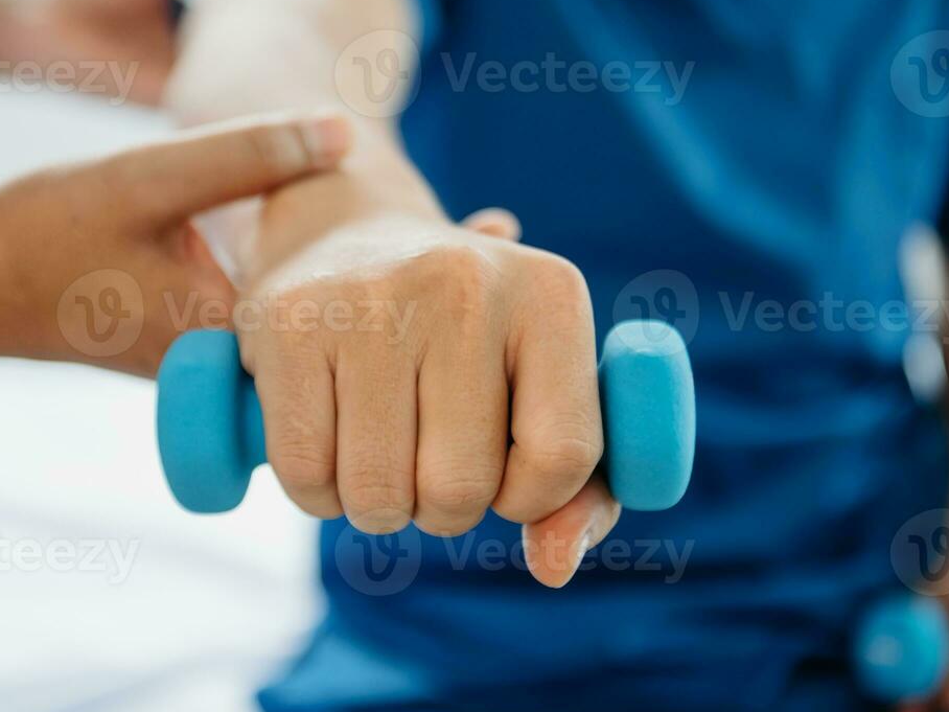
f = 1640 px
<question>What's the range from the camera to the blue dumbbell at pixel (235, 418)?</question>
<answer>Around 46.4 centimetres</answer>
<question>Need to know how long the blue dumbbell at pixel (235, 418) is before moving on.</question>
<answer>Around 15.0 centimetres</answer>
